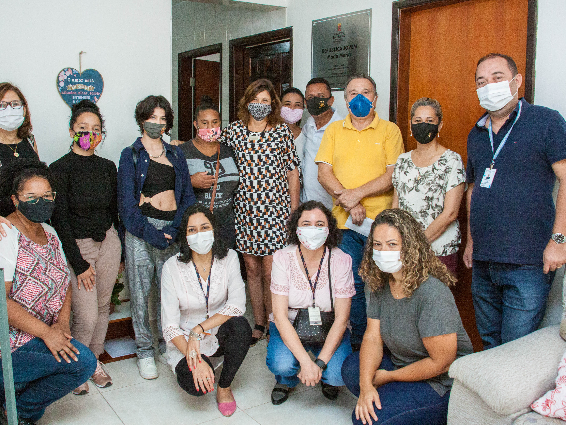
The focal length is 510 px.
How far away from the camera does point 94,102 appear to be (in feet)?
10.3

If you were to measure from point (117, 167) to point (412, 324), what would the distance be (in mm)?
2111

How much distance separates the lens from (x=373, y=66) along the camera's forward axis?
11.2 ft

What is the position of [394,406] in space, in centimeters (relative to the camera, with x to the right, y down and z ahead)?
(44, 76, 200)

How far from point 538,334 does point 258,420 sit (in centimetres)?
128

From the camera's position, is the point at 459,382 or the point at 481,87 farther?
the point at 481,87

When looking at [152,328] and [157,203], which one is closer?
[157,203]

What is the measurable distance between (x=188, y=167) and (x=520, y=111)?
1754 millimetres

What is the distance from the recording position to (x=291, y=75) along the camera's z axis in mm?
4092

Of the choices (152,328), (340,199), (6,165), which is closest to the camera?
(6,165)

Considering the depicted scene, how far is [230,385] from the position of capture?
8.54 ft

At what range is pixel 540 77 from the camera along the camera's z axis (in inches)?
102

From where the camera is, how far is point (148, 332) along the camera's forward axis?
2.90 metres

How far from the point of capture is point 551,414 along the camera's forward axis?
5.52ft

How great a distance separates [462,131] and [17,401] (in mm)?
2700

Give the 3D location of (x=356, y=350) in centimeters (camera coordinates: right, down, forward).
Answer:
(39, 73, 269)

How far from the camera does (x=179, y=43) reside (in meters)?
5.69

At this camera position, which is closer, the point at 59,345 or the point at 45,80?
the point at 59,345

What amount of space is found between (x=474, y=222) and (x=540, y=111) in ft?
1.82

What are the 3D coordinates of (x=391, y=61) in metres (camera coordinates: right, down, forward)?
(0.70, -0.97, 3.28)

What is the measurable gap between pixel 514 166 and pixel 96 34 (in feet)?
8.52

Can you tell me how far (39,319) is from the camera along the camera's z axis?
7.38 ft

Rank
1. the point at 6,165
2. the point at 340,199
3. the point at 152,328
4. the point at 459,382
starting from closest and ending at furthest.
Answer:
the point at 459,382
the point at 6,165
the point at 340,199
the point at 152,328
